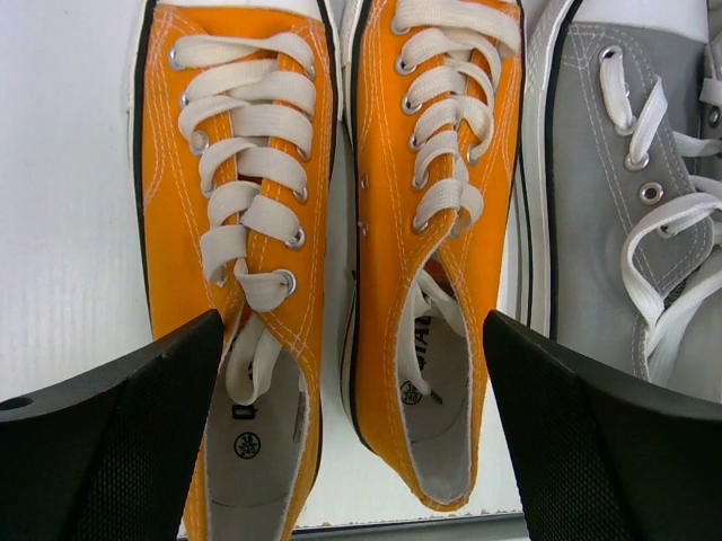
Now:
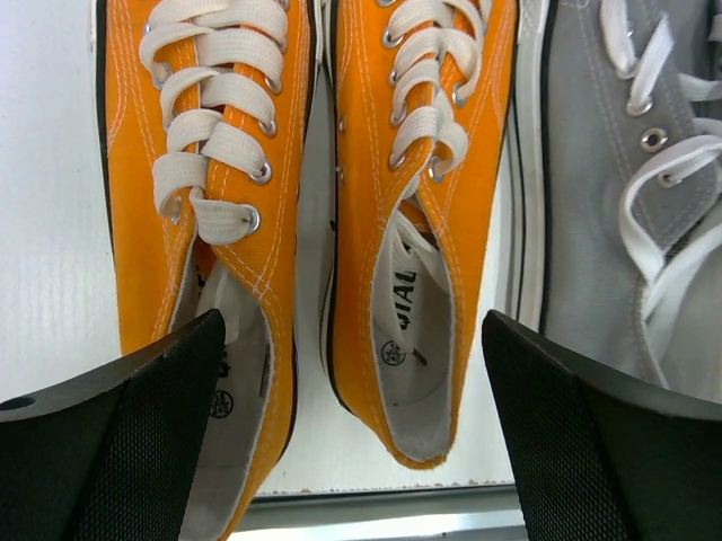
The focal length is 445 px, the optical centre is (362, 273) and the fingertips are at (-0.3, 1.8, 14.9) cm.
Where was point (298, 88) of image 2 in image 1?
[324, 150]
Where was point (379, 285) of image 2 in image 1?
[402, 336]
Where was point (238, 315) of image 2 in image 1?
[272, 365]
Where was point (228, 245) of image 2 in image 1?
[270, 310]
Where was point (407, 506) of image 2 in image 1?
[423, 537]
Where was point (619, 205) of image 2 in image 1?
[621, 254]
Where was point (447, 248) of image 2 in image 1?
[464, 299]
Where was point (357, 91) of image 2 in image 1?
[378, 154]
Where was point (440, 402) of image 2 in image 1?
[459, 444]
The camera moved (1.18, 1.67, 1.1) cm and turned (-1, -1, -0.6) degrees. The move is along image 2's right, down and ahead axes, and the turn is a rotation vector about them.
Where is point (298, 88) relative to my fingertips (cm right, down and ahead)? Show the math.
In image 1: (324, 150)
Lens distortion: small
Corrected for the turn = (324, 150) rotated by (1, 1, 0.6) degrees = (333, 141)
Shift in y = 141 - 88 = 53 px
Pixels from centre = 141 - 273 = -132 px
Depth = (focal length · move down - pixels from centre · move ahead) / shift = (445 · 1.67 - (-132) · 1.1) / 53 = (743.15 - (-145.2)) / 53 = 888.35 / 53 = 16.8 cm
Right of the camera = (x - centre x) · depth / focal length = (298 - 362) · 16.8 / 445 = -2.4 cm
Down from the camera = (y - centre y) · depth / focal length = (88 - 273) · 16.8 / 445 = -7.0 cm
Offset = (right, down, depth) - fingertips = (-2.4, -7.0, 16.8) - (-0.3, 1.8, 14.9) = (-2.1, -8.8, 1.9) cm
Between the fingers? no
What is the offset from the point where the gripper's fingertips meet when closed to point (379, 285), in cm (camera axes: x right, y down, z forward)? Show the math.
In image 1: (402, 336)
Lens distortion: small
Corrected for the turn = (402, 336) rotated by (1, 1, 0.6) degrees = (409, 329)
Shift in y = 329 - 285 = 44 px
Pixels from centre = 329 - 273 = 56 px
Depth = (focal length · move down - pixels from centre · move ahead) / shift = (445 · 1.67 - 56 · 1.1) / 44 = (743.15 - 61.6) / 44 = 681.55 / 44 = 15.5 cm
Right of the camera = (x - centre x) · depth / focal length = (379 - 362) · 15.5 / 445 = 0.6 cm
Down from the camera = (y - centre y) · depth / focal length = (285 - 273) · 15.5 / 445 = 0.4 cm
Offset = (right, down, depth) - fingertips = (0.6, 0.4, 15.5) - (-0.3, 1.8, 14.9) = (0.9, -1.4, 0.6) cm
Between the fingers? maybe
